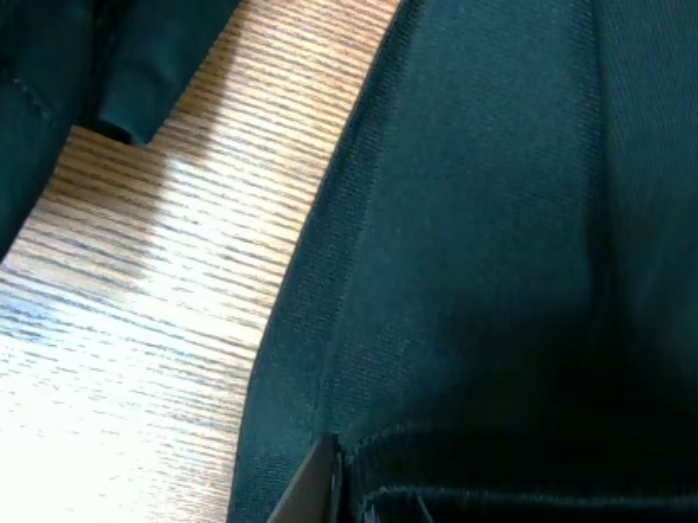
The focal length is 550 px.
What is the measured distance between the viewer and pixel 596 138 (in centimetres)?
15.4

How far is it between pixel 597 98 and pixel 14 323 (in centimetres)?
16.7

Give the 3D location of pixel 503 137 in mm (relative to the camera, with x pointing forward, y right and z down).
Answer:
(151, 43, -35)

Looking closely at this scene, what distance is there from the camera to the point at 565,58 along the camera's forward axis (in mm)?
149

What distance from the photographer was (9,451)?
0.142m

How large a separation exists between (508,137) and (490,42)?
0.025 m

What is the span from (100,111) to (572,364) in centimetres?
14.1

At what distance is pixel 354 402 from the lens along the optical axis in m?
0.154

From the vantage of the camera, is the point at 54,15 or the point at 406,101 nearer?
the point at 54,15

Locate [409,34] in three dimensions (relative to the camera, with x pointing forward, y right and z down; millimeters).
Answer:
(138, 15, -57)

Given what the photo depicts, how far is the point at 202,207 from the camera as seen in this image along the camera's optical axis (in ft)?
0.455

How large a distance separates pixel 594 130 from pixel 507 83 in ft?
0.096

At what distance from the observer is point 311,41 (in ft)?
0.447

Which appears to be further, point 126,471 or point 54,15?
point 126,471

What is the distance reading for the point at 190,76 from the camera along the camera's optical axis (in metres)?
0.125

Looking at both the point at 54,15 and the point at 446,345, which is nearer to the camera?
the point at 54,15

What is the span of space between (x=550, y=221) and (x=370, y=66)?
0.067 m

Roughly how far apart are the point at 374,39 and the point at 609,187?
0.079 m

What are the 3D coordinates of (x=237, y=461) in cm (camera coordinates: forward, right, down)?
(14.4, -2.9, 5.3)

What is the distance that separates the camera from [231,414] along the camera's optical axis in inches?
5.69

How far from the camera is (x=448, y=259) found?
15.4 cm
